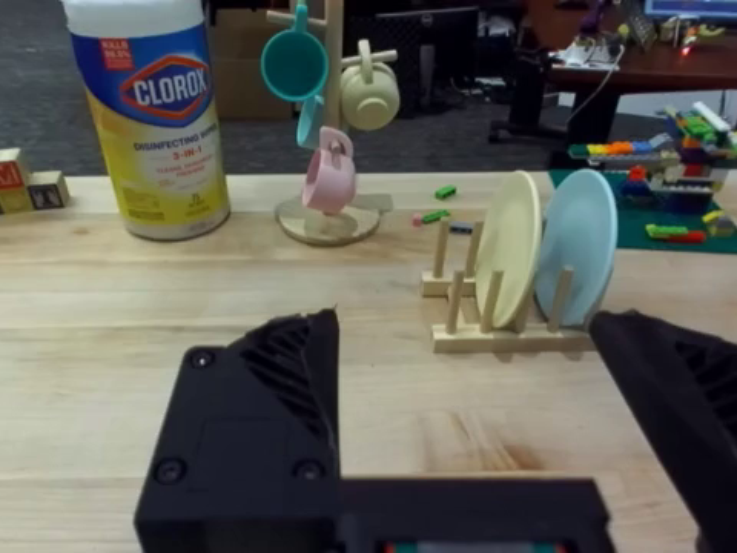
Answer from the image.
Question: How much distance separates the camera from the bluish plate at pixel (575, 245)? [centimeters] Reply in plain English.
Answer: Around 41.1 centimeters.

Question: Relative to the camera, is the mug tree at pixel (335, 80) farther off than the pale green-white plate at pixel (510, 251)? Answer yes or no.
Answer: yes

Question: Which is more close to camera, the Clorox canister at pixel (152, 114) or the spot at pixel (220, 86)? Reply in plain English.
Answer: The Clorox canister at pixel (152, 114) is closest.

